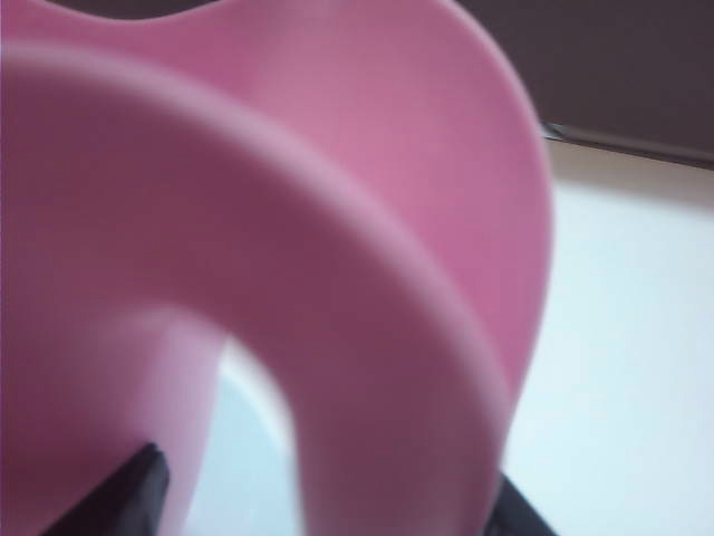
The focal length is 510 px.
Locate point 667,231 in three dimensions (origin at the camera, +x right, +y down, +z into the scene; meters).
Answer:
(0.262, -0.030, 0.439)

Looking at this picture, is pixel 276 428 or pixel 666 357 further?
pixel 666 357

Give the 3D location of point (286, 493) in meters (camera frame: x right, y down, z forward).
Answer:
(-0.034, 0.101, 0.226)

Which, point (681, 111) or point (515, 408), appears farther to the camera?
point (681, 111)

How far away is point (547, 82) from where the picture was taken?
1.745 ft

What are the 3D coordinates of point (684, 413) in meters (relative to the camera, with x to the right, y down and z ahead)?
(0.179, 0.082, 0.283)

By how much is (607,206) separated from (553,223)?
3.13 inches

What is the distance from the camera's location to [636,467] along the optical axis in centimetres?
25.4

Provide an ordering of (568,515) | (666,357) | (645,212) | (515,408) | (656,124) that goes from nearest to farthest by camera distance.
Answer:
(568,515)
(515,408)
(666,357)
(645,212)
(656,124)

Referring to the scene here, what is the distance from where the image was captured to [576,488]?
242 millimetres

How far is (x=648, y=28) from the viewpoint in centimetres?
48.2

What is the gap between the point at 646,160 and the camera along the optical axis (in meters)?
0.553

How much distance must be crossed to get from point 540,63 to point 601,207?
169mm

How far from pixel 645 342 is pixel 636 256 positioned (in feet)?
0.337

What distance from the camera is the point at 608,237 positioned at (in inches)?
16.65

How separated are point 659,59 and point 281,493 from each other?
520 millimetres

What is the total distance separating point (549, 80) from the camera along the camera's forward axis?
20.89 inches

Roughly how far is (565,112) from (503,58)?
0.089 m

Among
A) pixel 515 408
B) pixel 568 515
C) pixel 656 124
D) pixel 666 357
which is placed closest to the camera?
pixel 568 515

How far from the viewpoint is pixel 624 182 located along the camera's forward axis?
1.661 feet

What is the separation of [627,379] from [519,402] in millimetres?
73

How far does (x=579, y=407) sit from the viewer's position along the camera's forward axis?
11.02 inches

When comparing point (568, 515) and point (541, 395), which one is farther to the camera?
point (541, 395)
